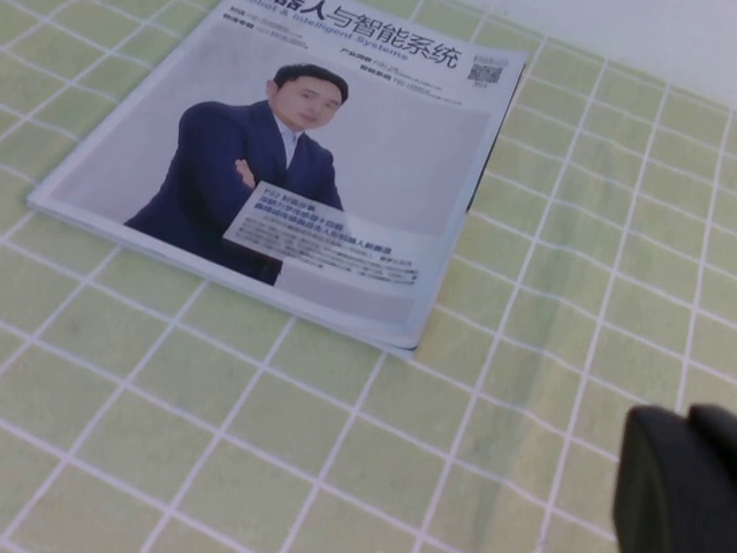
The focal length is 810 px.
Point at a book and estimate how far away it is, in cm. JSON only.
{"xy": [297, 159], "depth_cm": 48.3}
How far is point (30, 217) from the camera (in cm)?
41.7
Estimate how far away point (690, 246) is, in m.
0.504
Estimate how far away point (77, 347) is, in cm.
37.5
